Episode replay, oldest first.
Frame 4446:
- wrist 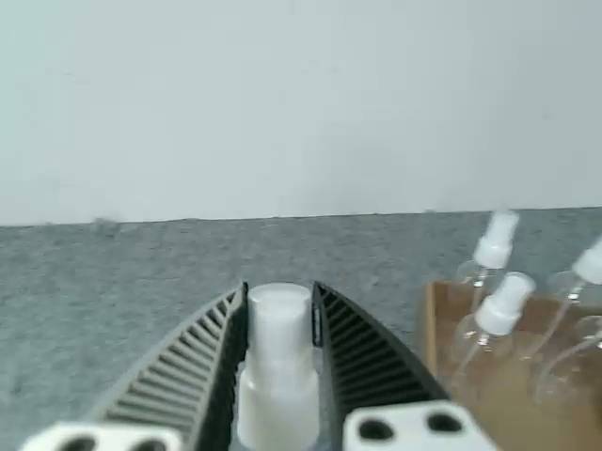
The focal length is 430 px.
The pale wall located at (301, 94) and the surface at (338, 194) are 14 cm apart.
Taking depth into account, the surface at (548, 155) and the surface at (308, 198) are 29 cm apart.
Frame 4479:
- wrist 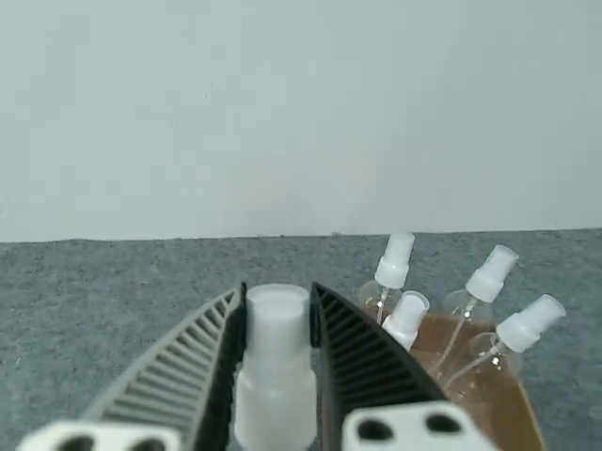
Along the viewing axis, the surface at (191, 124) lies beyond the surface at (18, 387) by 12 cm.
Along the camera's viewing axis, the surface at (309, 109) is 46 cm out.
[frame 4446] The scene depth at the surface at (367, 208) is 56 cm.
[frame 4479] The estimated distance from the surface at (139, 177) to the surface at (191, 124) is 8 cm.
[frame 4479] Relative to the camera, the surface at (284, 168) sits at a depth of 50 cm.
